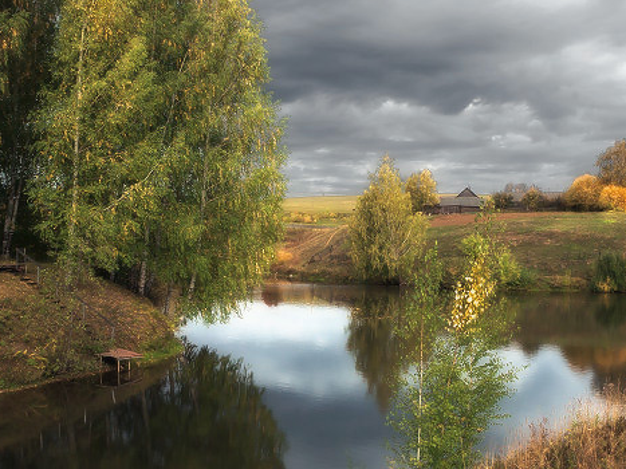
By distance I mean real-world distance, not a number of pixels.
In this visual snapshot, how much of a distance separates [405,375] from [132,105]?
17418 millimetres

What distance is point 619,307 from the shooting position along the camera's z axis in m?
49.4

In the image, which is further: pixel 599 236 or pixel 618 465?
pixel 599 236

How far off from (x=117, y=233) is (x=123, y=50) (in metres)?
7.89

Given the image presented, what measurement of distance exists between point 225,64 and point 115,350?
1393 cm

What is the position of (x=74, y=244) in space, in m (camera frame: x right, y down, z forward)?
(-9.69, 0.44, 24.28)

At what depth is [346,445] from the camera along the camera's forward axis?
1756cm

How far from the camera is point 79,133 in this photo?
24.9 metres

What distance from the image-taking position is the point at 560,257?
221 feet

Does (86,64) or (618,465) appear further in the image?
(86,64)

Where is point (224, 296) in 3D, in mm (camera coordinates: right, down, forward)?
(-4361, 3049, 29332)

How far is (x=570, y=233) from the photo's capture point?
2900 inches

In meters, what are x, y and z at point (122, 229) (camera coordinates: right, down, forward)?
(-7.90, -0.15, 24.92)

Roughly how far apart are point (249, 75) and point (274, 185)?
5.28 metres

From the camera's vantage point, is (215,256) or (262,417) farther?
(215,256)

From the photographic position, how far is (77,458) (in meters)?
15.2

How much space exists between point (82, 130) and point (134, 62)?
11.5 feet

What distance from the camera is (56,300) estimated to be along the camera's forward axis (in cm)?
2496

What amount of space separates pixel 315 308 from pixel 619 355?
21.1 m

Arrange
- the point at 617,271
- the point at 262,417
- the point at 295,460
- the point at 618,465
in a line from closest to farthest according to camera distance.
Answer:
the point at 618,465, the point at 295,460, the point at 262,417, the point at 617,271

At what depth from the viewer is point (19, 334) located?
2219cm

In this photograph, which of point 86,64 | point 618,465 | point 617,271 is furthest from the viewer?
point 617,271

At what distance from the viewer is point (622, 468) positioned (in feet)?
25.9
